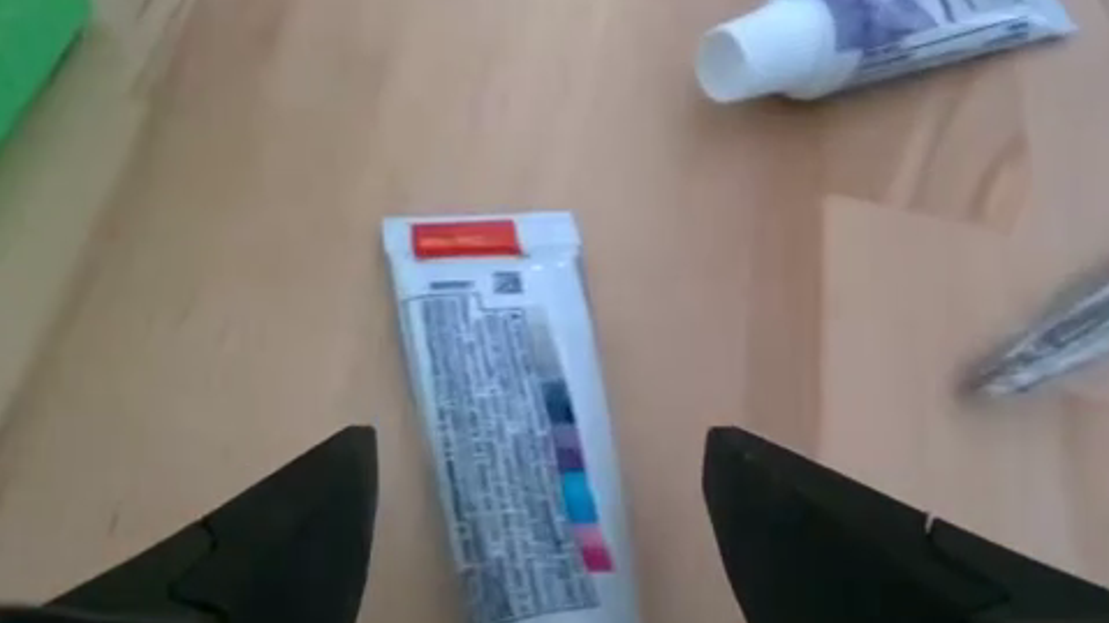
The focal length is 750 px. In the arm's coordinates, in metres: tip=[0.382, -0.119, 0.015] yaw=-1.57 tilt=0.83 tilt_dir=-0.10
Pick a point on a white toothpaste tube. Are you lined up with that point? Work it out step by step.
White toothpaste tube: pixel (508, 468)
Spot straight below the gripper: (540, 479)
Error right in the image ≈ -0.005 m
Error up in the image ≈ 0.002 m
Image right, in the arm's axes = (cos(yaw), sin(yaw)) = (cos(-1.57), sin(-1.57)) = (0.001, -1.000)
Image up, in the arm's axes = (-sin(yaw), cos(yaw)) = (1.000, 0.001)
Move = error right × image right + error up × image up = -0.005 × (0.001, -1.000) + 0.002 × (1.000, 0.001) = (0.002, 0.005) m
New position = tip + move = (0.382, -0.119) + (0.002, 0.005) = (0.384, -0.114) m
Distance to move = √(0.002² + 0.005²) = 0.005 m
Lined up (within 0.02 m)? 0.005 < 0.02, so yes
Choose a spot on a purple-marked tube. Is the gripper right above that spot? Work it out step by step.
Purple-marked tube: pixel (885, 17)
Spot straight below the gripper: (540, 479)
Error right in the image ≈ 0.073 m
Error up in the image ≈ 0.095 m
Image right, in the arm's axes = (cos(yaw), sin(yaw)) = (cos(-1.57), sin(-1.57)) = (0.001, -1.000)
Image up, in the arm's axes = (-sin(yaw), cos(yaw)) = (1.000, 0.001)
Move = error right × image right + error up × image up = 0.073 × (0.001, -1.000) + 0.095 × (1.000, 0.001) = (0.095, -0.073) m
New position = tip + move = (0.382, -0.119) + (0.095, -0.073) = (0.477, -0.192) m
Distance to move = √(0.095² + (-0.073)²) = 0.120 m
Lined up (within 0.02 m)? 0.120 ≥ 0.02, so no
